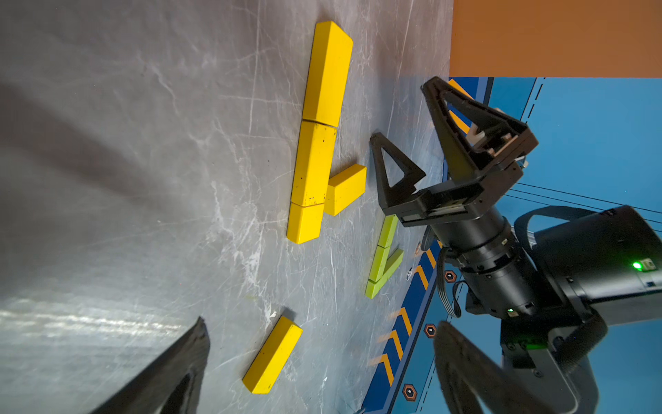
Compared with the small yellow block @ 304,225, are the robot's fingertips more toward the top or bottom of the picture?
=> bottom
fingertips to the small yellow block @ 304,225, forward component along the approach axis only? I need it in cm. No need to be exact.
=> 10cm
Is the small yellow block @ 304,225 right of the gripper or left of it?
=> left
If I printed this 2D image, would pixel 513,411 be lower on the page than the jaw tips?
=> yes
